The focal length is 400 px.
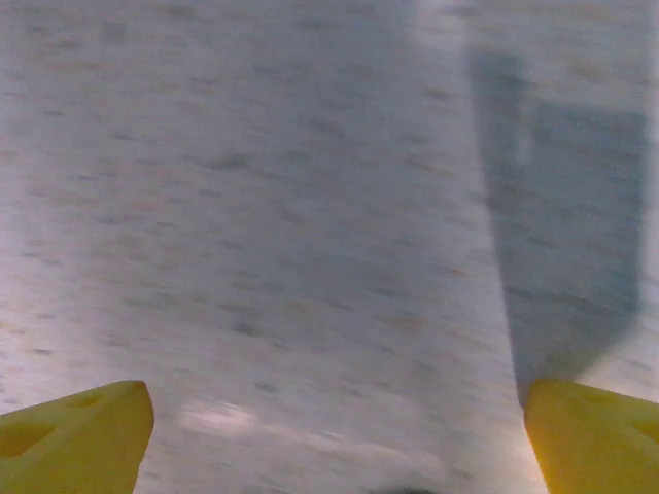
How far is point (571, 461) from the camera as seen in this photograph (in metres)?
0.08

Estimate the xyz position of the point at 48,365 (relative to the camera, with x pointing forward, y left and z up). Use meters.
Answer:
(0.130, 0.092, -0.037)

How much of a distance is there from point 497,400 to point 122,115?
4.78 inches

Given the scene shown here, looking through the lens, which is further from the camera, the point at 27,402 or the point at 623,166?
the point at 27,402

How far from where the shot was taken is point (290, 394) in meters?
0.11

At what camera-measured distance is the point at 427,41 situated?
0.09 meters

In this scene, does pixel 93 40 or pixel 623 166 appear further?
pixel 93 40

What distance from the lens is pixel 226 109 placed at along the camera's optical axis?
0.10 meters

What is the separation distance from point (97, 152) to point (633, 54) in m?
0.13

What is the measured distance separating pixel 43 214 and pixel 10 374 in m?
0.06

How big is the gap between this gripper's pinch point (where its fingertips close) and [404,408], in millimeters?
20

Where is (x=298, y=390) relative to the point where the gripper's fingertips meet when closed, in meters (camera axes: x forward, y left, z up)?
(0.016, 0.010, -0.003)

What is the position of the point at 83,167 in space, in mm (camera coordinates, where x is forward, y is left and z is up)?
(114, 70, 24)

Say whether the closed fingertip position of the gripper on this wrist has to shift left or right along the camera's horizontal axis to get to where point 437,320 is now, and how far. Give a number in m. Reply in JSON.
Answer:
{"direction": "right", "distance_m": 0.024}

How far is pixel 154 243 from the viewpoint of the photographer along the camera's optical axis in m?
0.11

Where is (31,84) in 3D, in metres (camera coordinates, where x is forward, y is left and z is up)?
(0.113, 0.085, 0.047)

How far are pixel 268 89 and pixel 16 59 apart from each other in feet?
0.25

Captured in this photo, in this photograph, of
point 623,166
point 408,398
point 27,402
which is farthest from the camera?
point 27,402

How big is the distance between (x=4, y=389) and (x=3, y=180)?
0.07 meters

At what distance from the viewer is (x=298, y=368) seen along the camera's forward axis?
0.354 feet

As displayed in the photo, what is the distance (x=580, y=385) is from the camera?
0.08 meters

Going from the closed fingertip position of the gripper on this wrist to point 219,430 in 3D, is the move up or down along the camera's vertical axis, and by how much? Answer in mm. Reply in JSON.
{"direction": "down", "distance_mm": 18}

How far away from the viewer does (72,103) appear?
4.37 inches

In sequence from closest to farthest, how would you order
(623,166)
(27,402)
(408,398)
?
1. (623,166)
2. (408,398)
3. (27,402)

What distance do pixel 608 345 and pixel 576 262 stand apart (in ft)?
0.07

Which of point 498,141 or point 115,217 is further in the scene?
point 115,217

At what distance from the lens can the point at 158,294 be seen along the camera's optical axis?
0.12m
